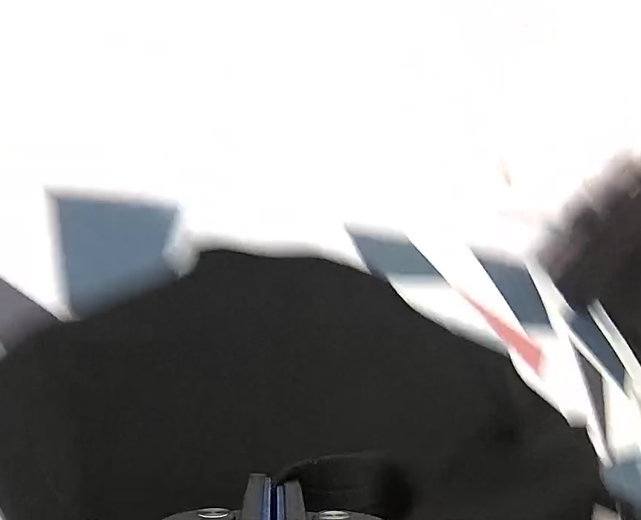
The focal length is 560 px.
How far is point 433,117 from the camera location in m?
0.484

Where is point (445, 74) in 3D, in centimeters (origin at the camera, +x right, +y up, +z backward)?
(10.8, 16.2, -45.4)

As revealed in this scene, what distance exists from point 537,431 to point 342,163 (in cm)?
27.9

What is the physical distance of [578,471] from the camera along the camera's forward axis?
1.288 ft

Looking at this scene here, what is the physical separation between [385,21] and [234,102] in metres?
0.132

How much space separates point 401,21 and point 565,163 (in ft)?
0.964

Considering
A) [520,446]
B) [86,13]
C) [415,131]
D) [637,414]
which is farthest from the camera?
[637,414]

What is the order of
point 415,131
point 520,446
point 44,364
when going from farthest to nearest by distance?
point 415,131 > point 520,446 > point 44,364

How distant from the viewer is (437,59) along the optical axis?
44.0 centimetres

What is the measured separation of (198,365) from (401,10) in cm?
30.1

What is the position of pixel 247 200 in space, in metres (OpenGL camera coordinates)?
(-0.061, 0.051, -0.474)

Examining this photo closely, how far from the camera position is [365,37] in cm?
40.5

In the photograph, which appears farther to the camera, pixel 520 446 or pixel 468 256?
pixel 468 256

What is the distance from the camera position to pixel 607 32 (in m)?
0.473

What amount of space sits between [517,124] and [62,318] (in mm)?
448

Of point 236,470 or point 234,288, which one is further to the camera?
point 234,288

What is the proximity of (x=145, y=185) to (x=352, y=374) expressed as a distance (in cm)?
21.7

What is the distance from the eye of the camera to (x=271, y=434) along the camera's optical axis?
0.299 meters

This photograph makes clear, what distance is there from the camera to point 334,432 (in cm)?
32.2

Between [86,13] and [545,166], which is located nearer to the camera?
[86,13]

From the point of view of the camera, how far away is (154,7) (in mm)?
331

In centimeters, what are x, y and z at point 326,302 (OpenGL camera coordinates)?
(0.4, -3.1, -40.7)

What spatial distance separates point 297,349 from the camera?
0.361 metres
